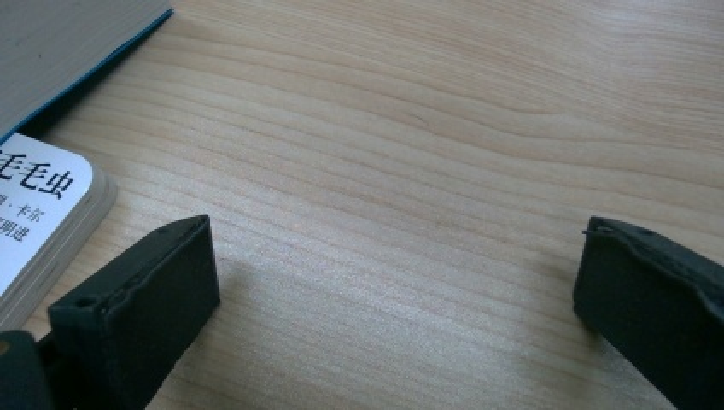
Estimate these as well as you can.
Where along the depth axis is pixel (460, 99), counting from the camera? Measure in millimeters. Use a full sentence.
Looking through the camera, pixel (460, 99) is about 126mm away.
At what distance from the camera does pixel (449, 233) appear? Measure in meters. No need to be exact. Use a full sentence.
The range from the camera to pixel (449, 233) is 0.10m.
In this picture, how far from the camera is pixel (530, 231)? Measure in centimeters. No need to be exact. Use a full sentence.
The distance between the lens and pixel (530, 231) is 10cm.
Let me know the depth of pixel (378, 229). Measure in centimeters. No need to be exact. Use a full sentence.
The camera sees pixel (378, 229) at a depth of 11cm.
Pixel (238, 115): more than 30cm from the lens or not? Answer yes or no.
No.
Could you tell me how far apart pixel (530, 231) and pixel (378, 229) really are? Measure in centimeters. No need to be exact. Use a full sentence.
The direct distance between pixel (530, 231) and pixel (378, 229) works out to 4cm.
